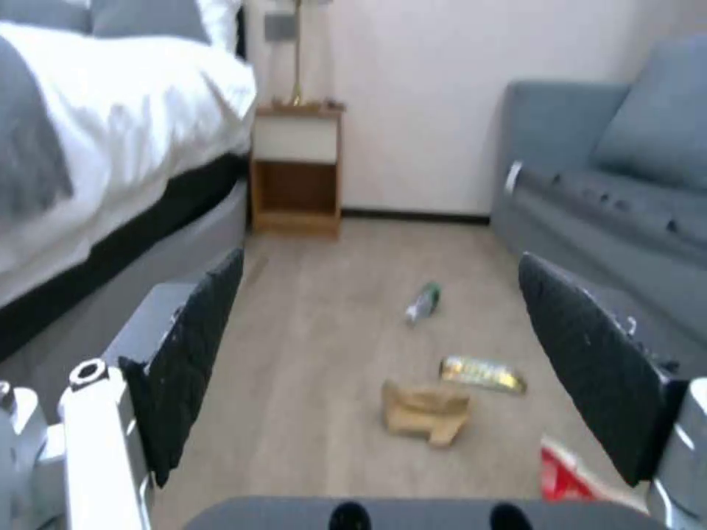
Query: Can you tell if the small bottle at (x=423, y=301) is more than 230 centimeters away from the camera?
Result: no
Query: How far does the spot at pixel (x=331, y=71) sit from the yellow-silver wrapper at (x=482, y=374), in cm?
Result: roughly 140.2 centimeters
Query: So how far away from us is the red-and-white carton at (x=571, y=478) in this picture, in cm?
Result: roughly 60.3 centimeters
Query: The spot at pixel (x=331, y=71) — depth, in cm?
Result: roughly 184.5 centimeters
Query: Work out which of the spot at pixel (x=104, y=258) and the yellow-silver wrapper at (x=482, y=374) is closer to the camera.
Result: the spot at pixel (x=104, y=258)
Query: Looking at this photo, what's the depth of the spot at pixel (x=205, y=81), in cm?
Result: roughly 117.9 centimeters
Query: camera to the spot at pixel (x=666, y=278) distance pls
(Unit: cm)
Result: roughly 79.0 centimeters
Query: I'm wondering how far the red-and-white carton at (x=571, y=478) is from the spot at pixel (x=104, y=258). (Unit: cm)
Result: roughly 95.7 centimeters
